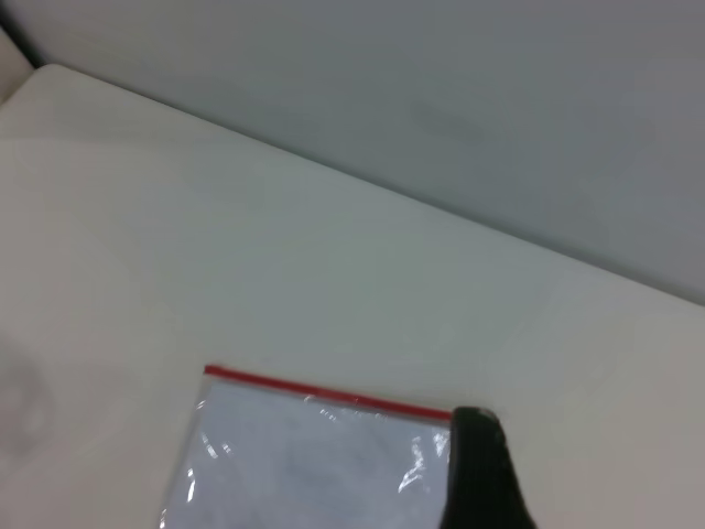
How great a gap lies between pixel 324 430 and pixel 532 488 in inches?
8.36

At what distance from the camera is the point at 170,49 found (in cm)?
79.4

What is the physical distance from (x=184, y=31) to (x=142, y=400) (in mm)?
409

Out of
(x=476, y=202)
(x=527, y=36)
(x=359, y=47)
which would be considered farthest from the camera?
(x=476, y=202)

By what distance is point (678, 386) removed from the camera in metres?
0.674

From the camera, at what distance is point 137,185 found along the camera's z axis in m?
0.880

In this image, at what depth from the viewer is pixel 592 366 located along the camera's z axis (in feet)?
2.276

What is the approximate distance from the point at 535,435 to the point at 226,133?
544 mm

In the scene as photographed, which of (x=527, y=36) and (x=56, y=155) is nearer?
(x=527, y=36)

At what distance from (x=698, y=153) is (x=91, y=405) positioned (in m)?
0.646

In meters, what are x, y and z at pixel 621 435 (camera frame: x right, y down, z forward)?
(0.269, 0.162, 0.660)

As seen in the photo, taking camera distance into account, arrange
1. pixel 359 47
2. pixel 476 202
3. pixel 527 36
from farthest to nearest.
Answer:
pixel 476 202 → pixel 359 47 → pixel 527 36

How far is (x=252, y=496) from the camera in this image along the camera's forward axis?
26.76 inches

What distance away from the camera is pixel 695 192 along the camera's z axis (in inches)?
22.81

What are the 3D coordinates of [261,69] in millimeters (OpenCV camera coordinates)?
(-93, -219, 735)

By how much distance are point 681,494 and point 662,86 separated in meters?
0.379

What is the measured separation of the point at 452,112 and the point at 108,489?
1.699 ft

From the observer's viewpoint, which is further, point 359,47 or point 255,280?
point 255,280

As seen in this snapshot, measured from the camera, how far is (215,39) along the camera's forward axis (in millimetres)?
724

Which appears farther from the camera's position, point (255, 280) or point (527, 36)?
point (255, 280)

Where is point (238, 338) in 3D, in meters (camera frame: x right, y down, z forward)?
(-0.122, 0.078, 0.760)

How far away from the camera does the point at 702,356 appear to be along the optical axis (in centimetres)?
68.4

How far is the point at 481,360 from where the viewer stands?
0.711m
